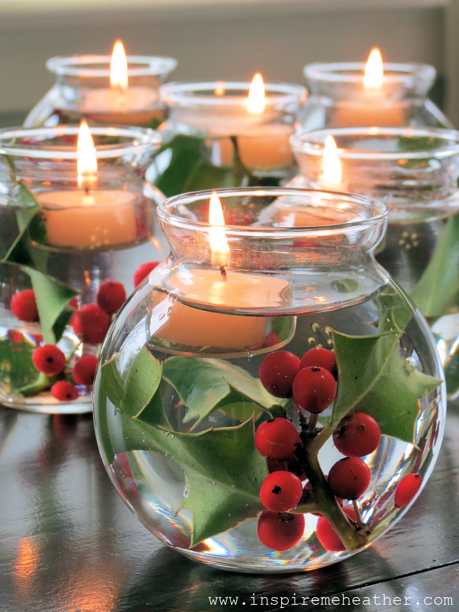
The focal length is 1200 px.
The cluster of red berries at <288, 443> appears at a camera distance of 339 mm.
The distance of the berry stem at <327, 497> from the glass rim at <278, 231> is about 78 mm.
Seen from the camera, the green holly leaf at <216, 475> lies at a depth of 346 mm.
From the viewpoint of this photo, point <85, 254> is 452 mm away.
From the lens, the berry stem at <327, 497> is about 347 mm away.
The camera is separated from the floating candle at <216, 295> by 351 mm.
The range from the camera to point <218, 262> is 353 mm.
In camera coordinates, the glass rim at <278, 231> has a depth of 340 mm.
